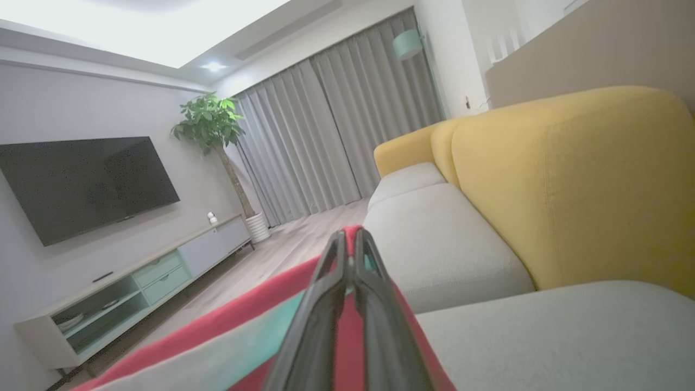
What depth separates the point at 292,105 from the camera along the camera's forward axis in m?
3.900

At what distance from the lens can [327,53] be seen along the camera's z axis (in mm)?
3616

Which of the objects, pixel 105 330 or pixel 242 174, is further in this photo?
pixel 242 174

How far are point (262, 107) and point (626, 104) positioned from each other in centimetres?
420.9

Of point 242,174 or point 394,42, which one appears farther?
point 242,174

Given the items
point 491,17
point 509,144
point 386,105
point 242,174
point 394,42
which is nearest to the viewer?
point 509,144

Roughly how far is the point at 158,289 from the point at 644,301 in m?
2.703

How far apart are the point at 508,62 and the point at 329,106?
2.876m

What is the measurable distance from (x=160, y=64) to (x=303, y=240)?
103.70 inches

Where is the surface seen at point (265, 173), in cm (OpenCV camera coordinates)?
(-131.8, -70.1, 428.1)

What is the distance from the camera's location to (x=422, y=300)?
2.356ft

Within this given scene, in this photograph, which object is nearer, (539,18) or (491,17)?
(539,18)

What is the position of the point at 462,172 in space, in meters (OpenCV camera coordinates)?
(0.589, -0.227, 1.369)

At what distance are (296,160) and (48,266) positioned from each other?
2.971m

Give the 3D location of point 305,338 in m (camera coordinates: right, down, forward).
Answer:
(-0.010, 0.029, 0.063)

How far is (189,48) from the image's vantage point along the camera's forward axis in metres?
2.962

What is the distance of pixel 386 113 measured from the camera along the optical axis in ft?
12.123

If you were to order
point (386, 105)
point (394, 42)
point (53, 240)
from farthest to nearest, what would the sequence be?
1. point (386, 105)
2. point (394, 42)
3. point (53, 240)

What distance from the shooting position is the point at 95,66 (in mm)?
2462

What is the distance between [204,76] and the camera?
12.413 ft

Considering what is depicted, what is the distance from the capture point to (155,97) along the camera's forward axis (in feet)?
10.128

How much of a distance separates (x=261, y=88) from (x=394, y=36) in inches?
78.51

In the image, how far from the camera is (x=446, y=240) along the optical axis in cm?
87.3
